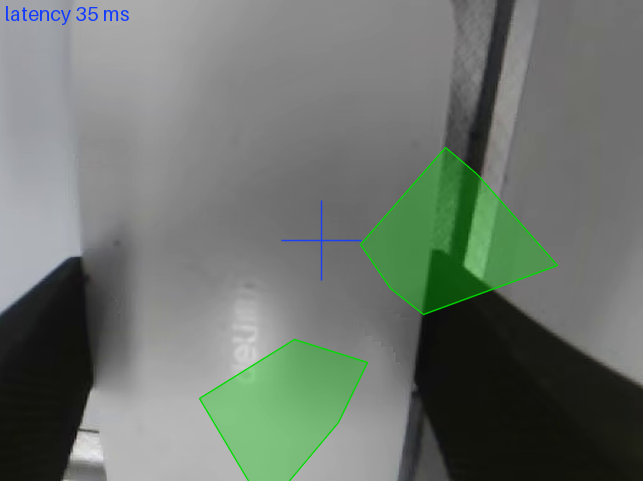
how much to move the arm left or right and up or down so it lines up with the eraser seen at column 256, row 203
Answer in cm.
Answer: Right 0.1 cm, then up 2.7 cm
